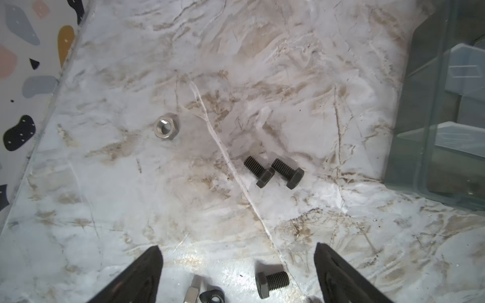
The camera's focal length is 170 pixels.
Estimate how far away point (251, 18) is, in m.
0.218
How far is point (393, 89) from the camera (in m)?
0.211
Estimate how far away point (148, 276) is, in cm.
8.1
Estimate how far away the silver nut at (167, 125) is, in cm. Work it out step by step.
Real size ~ 2.6 cm
Endpoints: (157, 136), (174, 120)
Size in the image = sqrt((174 - 157)**2 + (136 - 120)**2) = 23 px
Distance = focal length * real size / size in the image = 170 * 2.6 / 23 = 19.2 cm
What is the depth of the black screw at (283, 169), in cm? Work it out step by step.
Real size ~ 3.4 cm
Endpoints: (273, 162), (299, 181)
Size in the image = sqrt((299 - 273)**2 + (181 - 162)**2) = 32 px
Distance = focal length * real size / size in the image = 170 * 3.4 / 32 = 18.1 cm
